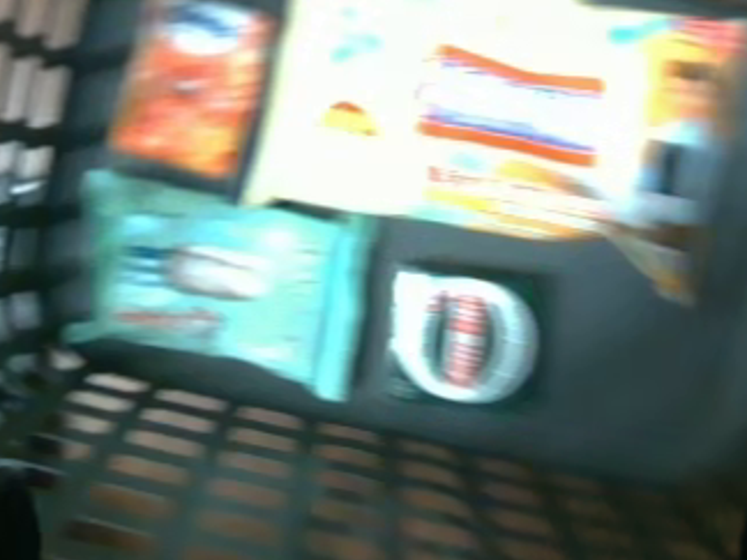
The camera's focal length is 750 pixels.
right or left: where does the pale yellow packet near [501, 107] have to go to get to the orange packet near [190, 81]?
Answer: left
Is the teal packet near [213, 293] placed to the left of the hand? (Y/N)
Answer: Y.
If the teal packet near [213, 293] were slid to the orange packet near [190, 81], which way would it move in the image, down or up?
Answer: up
can you tell me if the teal packet near [213, 293] is down or up from the pale yellow packet near [501, 107] in the picture?
Answer: down
Determine whether a 40 centimetres forward translation of the gripper moves the fingertips beyond the point level with the teal packet near [213, 293]. (Y/N)
Answer: Y.
